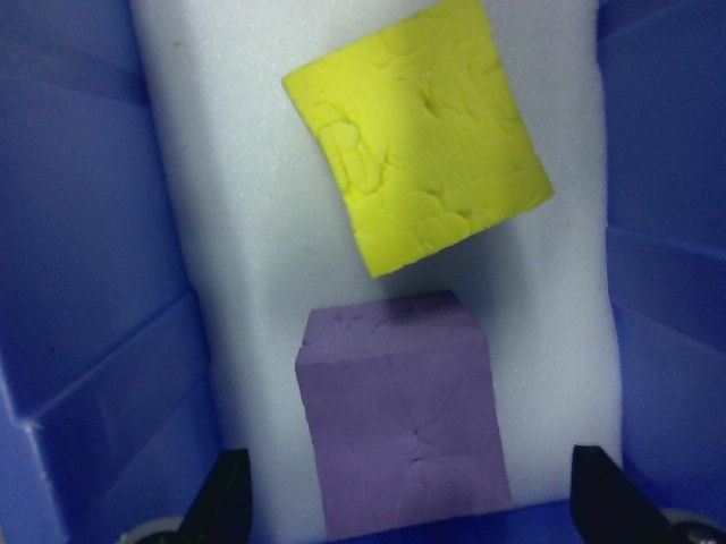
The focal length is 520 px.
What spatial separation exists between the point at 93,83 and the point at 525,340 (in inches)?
7.14

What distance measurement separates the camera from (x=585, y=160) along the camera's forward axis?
20.3 centimetres

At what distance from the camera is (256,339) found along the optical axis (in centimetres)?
21.3

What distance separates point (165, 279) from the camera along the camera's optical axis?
7.48 inches

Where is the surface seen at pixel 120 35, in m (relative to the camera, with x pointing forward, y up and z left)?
(0.183, 0.083, 0.086)

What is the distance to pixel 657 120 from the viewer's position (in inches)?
6.66

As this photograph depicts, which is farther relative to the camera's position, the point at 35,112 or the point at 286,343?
the point at 286,343

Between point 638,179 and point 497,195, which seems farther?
point 638,179

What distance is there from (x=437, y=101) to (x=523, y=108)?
0.231 feet

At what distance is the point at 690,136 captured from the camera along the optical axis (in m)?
0.155

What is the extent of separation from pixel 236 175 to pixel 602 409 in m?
0.180

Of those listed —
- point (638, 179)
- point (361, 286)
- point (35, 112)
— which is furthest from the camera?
point (361, 286)

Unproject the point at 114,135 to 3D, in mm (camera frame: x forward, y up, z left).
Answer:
(170, 44, 82)

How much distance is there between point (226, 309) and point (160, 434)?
0.188 feet

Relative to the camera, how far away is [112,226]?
0.160 metres

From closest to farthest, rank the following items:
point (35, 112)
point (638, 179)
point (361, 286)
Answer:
point (35, 112) < point (638, 179) < point (361, 286)

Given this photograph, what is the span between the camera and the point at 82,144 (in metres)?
0.150

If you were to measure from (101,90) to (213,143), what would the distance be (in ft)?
0.144

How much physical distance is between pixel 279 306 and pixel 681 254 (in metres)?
0.143

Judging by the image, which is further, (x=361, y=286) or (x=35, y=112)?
(x=361, y=286)

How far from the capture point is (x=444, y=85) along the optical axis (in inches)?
5.65

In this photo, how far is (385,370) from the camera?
0.510 feet

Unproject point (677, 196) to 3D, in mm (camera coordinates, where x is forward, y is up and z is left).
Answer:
(164, 24, -97)
